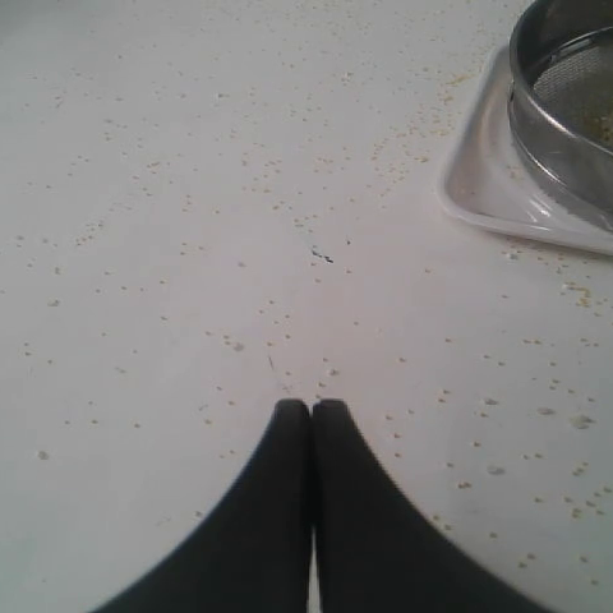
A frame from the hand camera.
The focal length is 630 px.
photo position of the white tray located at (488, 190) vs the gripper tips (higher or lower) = Higher.
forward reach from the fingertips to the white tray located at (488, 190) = 23.8 centimeters.
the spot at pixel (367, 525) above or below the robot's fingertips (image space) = Below.
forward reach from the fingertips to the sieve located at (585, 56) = 32.3 centimeters.
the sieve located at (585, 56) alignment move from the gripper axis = Right: 17.8 centimeters, then up: 6.2 centimeters.
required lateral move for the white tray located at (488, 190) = Right.
